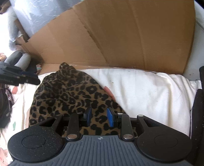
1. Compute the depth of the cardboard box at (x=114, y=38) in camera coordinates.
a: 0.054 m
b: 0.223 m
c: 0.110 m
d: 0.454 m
b
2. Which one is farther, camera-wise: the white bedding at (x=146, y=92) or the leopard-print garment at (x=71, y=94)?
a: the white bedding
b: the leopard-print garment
b
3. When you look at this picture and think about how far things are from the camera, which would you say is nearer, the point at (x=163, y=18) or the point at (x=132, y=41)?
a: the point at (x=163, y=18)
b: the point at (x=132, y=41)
a
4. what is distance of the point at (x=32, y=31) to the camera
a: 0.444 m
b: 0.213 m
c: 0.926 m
a
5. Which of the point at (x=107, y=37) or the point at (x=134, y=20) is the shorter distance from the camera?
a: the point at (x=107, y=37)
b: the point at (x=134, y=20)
b
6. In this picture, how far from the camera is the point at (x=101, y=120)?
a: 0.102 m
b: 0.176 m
b
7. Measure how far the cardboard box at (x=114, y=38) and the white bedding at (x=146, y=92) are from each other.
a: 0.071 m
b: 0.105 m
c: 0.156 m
c
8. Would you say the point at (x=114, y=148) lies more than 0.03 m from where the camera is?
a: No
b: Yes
b
